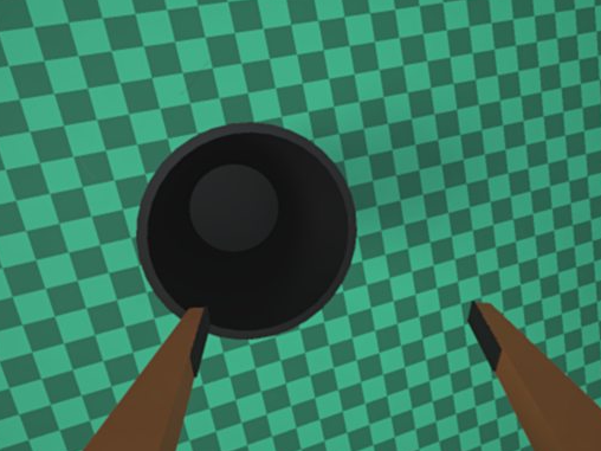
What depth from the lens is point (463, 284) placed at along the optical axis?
24.3 centimetres

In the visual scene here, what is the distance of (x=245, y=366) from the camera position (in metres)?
0.22

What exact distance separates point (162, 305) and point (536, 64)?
9.41 inches

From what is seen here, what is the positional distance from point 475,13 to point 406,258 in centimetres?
13.5

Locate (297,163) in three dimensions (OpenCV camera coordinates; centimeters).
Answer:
(-0.1, -2.2, 15.1)

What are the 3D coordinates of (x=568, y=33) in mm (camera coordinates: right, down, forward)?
(152, -109, 234)

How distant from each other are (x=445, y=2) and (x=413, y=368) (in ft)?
0.66

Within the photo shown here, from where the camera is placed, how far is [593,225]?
0.847 ft

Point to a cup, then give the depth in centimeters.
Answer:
[246,230], 20.5 centimeters

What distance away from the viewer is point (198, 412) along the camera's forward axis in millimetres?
218

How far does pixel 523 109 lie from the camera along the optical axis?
23.5cm

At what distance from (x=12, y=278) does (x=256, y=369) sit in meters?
0.12

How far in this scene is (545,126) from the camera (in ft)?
0.79

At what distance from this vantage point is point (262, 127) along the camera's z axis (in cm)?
12.7

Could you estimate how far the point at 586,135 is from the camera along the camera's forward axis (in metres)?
0.25
